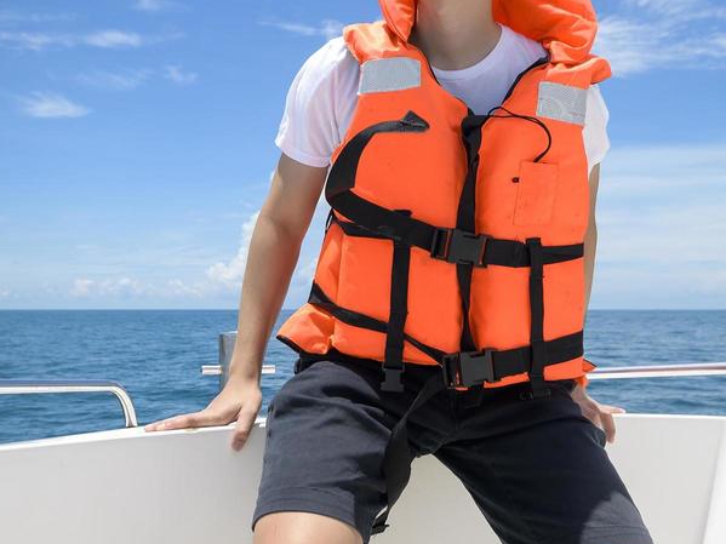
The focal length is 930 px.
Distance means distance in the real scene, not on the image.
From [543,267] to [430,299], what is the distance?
0.71ft

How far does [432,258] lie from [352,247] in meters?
0.14

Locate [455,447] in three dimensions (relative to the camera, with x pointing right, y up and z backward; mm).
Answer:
(153, -292, -1598)

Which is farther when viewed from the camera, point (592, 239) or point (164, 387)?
point (164, 387)

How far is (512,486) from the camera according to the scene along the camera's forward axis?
1528 millimetres

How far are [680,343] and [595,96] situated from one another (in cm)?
3527

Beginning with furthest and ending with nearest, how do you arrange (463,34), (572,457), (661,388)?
(661,388)
(463,34)
(572,457)

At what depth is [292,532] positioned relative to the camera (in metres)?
1.35

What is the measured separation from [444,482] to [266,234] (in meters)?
0.59

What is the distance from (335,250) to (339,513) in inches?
18.6

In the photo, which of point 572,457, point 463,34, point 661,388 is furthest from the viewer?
point 661,388

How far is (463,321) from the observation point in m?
1.61

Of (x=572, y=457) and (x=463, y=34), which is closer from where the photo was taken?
(x=572, y=457)

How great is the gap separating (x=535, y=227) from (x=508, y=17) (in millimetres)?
526

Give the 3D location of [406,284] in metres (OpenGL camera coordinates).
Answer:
(0.07, -0.02, -1.57)

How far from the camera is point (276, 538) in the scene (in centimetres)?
134

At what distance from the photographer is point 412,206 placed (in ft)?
5.23

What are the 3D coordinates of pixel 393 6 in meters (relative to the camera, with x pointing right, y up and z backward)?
(0.06, 0.51, -1.76)

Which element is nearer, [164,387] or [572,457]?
[572,457]

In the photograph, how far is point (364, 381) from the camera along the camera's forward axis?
5.14 feet

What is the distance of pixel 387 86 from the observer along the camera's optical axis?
1.62m

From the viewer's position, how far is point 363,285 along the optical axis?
5.22 ft

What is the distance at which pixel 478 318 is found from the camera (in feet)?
5.25
